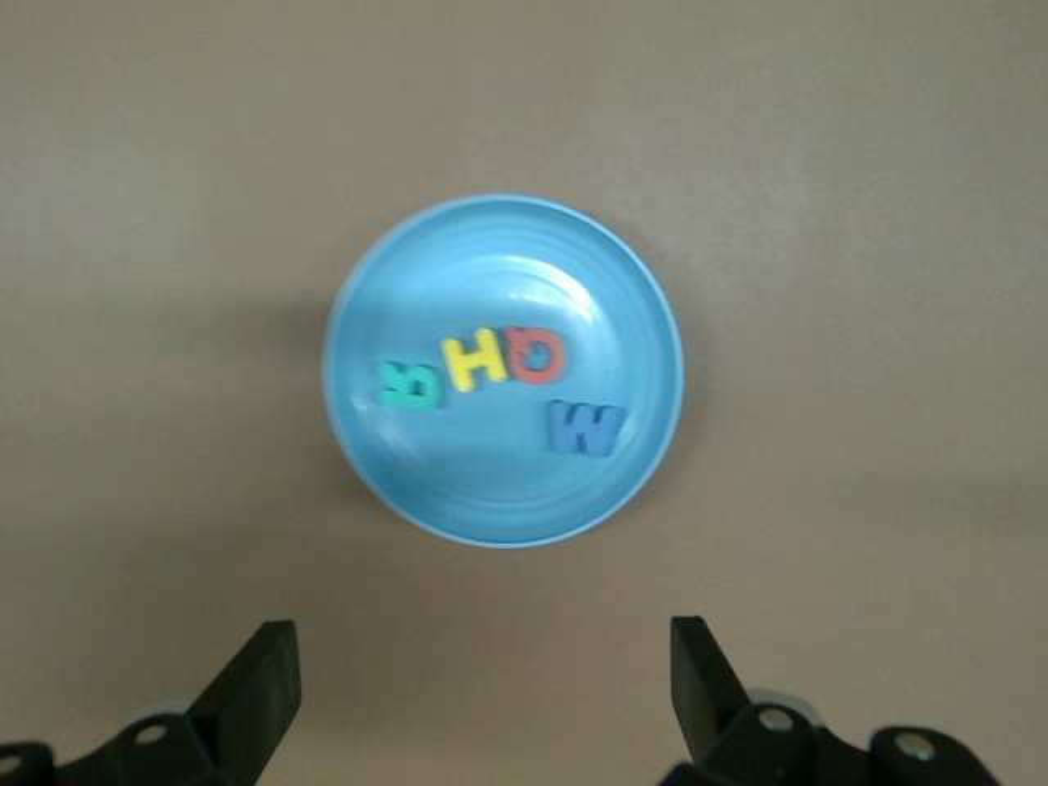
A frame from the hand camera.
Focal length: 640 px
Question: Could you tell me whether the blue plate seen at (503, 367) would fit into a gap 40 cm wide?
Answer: Yes

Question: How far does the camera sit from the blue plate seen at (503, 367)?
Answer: It's 36.5 cm away.

